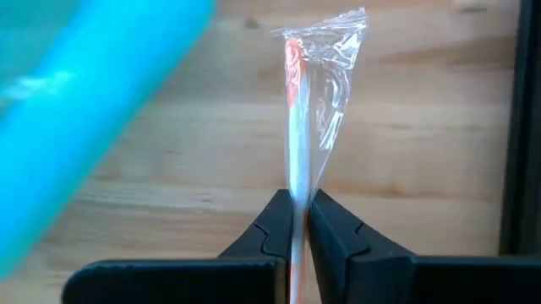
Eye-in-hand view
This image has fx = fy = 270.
The distance from the orange-accented toothbrush at (295, 127) to the whitish handle at (295, 182) is 22 mm.
A straight line from the spot at pixel (233, 213) to the spot at pixel (395, 93) would be 106 mm long.
From where the picture was taken, the whitish handle at (295, 182) is about 109 mm away.
The segment joining the spot at pixel (40, 259) and the spot at pixel (383, 20) has a length of 255 mm.
From the lens, the orange-accented toothbrush at (295, 127) is about 109 mm away.
